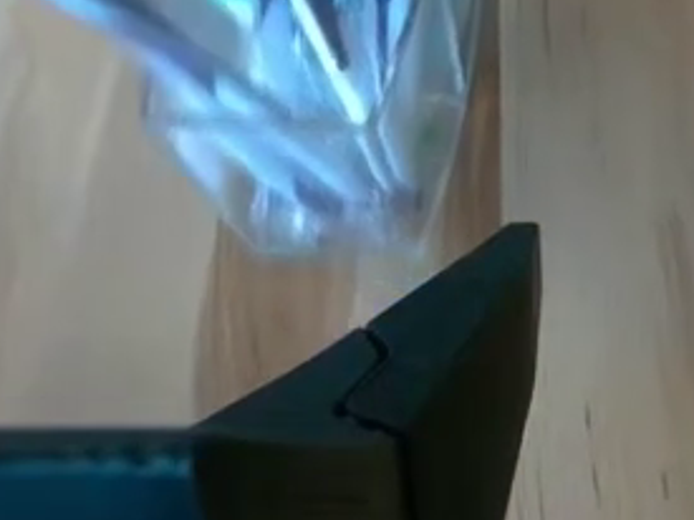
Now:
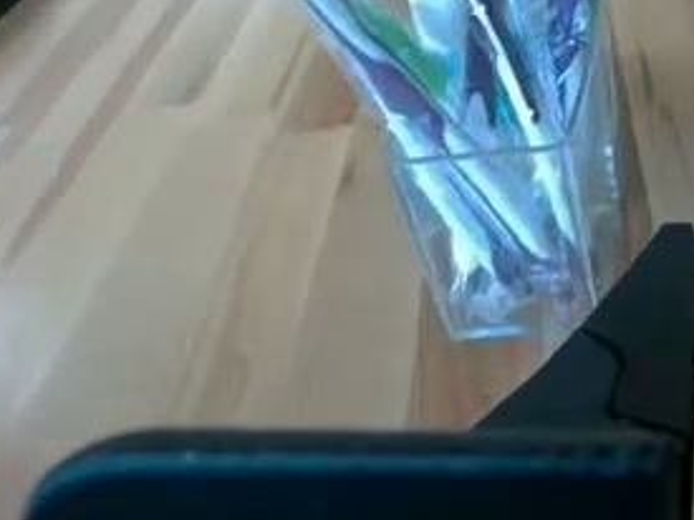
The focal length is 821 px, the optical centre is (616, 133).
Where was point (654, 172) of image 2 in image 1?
[513, 47]
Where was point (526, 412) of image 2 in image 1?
on the gripper
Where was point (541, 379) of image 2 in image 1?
on the gripper
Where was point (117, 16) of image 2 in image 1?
out of view
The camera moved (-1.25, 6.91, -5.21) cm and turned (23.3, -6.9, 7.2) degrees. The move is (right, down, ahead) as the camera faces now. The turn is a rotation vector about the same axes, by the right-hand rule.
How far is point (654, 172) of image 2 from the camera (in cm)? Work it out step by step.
Match in image 1: (513, 47)
Lens distortion: small
With the camera's turn undone = (513, 47) rotated by (-23.3, 6.9, -7.2) degrees = (623, 396)
Parallax in y = 396 − 172 = 224 px
Pixels from centre = 396 − 133 = 263 px
Depth = (focal length × move down − pixels from centre × move ahead) / parallax = (821 × 6.91 − 263 × (-5.21)) / 224 = (5673.11 − (-1370.23)) / 224 = 7043.34 / 224 = 31.4 cm
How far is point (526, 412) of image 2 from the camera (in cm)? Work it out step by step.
Match in image 1: it moves with the camera, so can't triangulate
Depth by eye ≈ 6.0 cm
